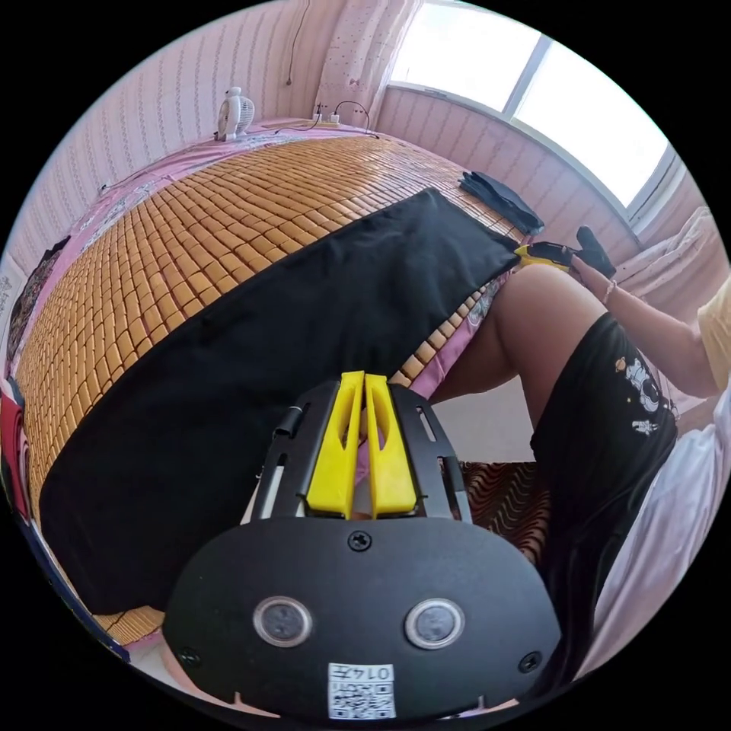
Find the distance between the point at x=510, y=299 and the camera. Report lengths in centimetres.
It's 33.1 cm away.

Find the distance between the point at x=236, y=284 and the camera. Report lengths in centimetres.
It's 24.5 cm away.

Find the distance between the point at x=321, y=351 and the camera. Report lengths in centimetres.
It's 22.0 cm away.

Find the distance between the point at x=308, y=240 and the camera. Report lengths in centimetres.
It's 29.5 cm away.

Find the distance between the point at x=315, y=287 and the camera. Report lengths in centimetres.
It's 25.0 cm away.

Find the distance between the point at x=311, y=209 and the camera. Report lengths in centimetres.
It's 32.8 cm away.

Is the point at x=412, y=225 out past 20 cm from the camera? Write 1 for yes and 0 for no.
1

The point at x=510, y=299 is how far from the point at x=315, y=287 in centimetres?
Close to 34.0 cm.

